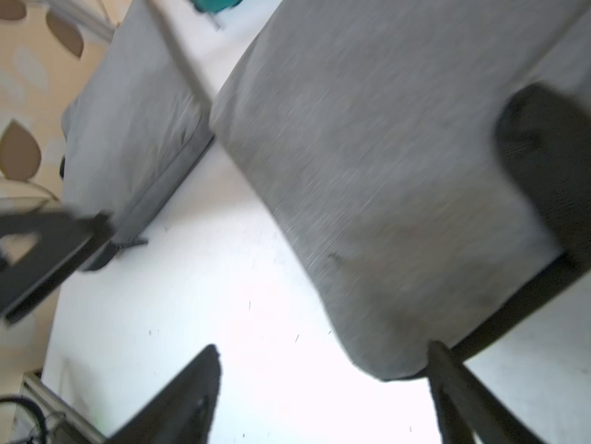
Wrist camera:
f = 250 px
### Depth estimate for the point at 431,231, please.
It's about 13.6 centimetres away.

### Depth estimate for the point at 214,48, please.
It's about 36.4 centimetres away.

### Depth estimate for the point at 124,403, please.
It's about 34.1 centimetres away.

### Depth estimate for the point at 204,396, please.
It's about 8.7 centimetres away.

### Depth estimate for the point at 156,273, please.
It's about 34.9 centimetres away.

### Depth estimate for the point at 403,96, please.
It's about 15.6 centimetres away.

